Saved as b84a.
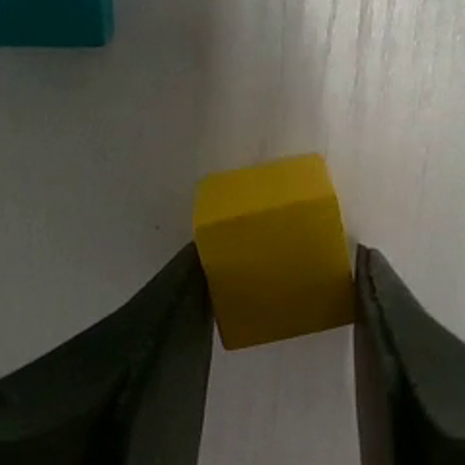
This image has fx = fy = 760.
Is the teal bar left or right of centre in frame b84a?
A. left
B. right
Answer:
A. left
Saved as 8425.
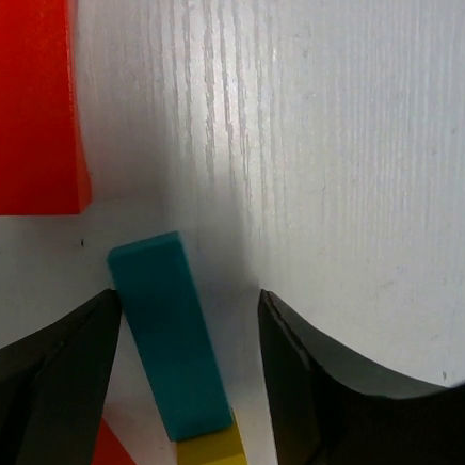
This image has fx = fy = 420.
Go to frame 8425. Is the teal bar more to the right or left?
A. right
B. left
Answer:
B. left
